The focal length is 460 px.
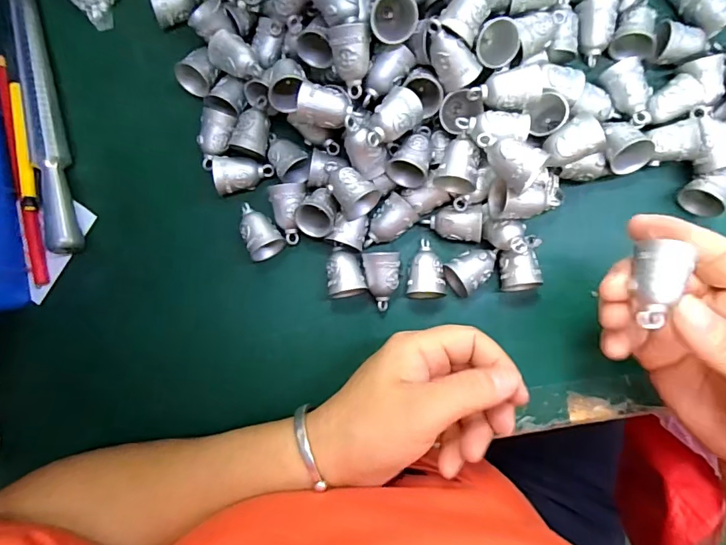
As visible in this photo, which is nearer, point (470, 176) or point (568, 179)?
point (470, 176)

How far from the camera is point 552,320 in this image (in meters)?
0.299

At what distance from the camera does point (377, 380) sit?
0.230m

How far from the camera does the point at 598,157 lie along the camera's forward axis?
280 millimetres

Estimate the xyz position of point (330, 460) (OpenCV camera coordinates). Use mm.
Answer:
(-16, 92, 222)

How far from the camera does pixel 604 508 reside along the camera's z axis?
1.314 feet

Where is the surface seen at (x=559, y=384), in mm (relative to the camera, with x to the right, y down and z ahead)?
(124, 71, 295)

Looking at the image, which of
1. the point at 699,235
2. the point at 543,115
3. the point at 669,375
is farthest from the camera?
the point at 543,115

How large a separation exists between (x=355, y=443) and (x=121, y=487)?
128mm

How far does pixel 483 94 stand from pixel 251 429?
8.84 inches

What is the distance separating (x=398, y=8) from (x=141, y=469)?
294 millimetres

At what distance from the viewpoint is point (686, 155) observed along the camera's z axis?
27.8cm

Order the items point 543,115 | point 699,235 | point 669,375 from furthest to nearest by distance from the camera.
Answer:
1. point 543,115
2. point 669,375
3. point 699,235

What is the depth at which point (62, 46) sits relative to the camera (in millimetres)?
311

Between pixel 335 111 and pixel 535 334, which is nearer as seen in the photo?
pixel 335 111

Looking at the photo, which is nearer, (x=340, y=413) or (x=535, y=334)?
(x=340, y=413)

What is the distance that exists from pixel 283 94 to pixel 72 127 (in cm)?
15.5

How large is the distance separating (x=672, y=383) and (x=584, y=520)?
0.207m

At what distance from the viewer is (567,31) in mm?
284

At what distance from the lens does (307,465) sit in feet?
0.742

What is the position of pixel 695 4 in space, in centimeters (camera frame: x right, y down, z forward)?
(20.1, -16.3, 28.6)

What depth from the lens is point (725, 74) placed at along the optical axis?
0.937 ft

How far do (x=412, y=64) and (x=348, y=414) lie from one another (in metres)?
0.199
